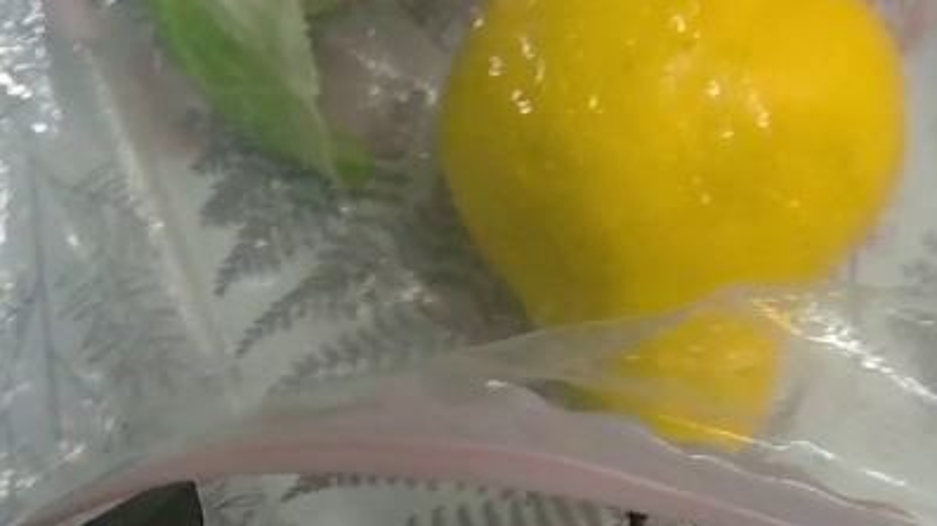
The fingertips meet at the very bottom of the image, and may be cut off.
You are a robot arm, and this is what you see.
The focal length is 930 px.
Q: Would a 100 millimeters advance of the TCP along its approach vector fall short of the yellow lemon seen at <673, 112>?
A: nope
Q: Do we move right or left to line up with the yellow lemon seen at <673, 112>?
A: right
